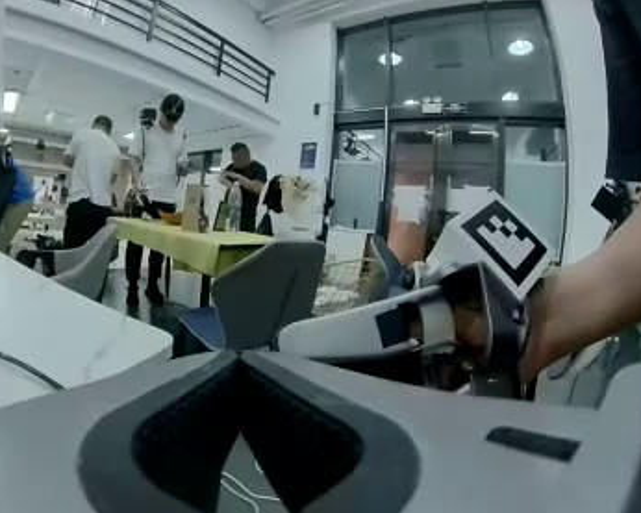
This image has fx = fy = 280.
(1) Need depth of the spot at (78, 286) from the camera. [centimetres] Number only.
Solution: 76.6
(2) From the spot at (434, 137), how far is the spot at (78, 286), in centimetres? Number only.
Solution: 420.6
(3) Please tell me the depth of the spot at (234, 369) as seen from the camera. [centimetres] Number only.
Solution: 9.8
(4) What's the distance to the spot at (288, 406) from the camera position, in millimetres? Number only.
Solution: 86
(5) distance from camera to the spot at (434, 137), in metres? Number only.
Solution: 3.712
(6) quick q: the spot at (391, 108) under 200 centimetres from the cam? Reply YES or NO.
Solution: NO
